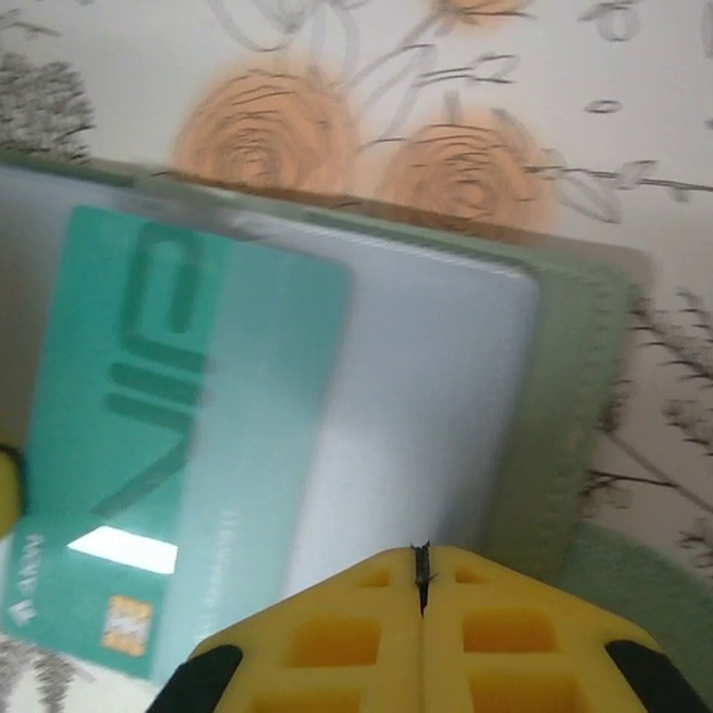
**what length is the teal card
(1) 9 centimetres (2) 36 centimetres (3) 18 centimetres**
1

**How far does the camera sit from the teal card?
(1) 10 centimetres (2) 15 centimetres**
1

